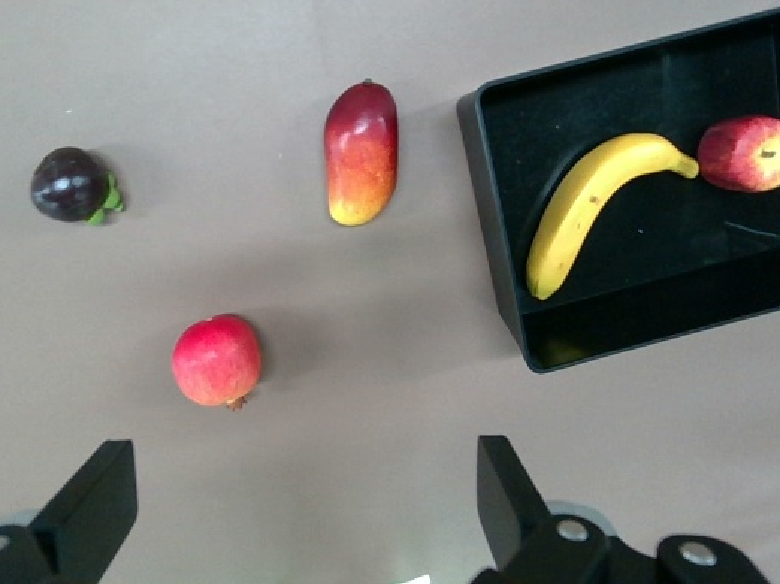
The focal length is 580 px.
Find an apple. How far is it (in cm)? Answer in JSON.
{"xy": [749, 153], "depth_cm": 48.9}
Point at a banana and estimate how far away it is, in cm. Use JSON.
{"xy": [589, 208], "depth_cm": 50.3}
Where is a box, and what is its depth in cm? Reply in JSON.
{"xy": [490, 187], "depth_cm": 46.0}
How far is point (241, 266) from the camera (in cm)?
54.1
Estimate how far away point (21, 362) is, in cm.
54.9
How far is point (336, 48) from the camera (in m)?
0.505
